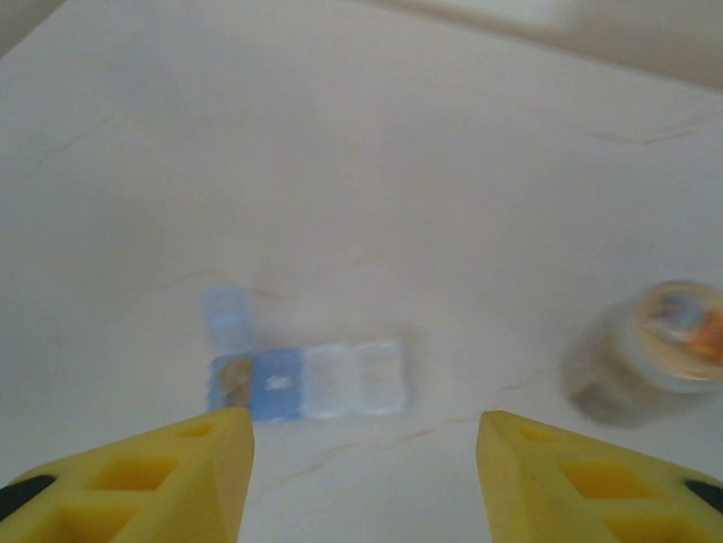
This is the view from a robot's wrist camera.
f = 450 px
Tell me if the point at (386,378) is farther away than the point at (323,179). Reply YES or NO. NO
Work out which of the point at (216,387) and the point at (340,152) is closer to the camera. the point at (216,387)
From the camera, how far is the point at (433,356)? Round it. It's roughly 10 inches from the lens.
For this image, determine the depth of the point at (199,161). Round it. The camera is 15 inches from the point at (199,161).
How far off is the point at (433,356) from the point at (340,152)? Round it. Around 7 inches.
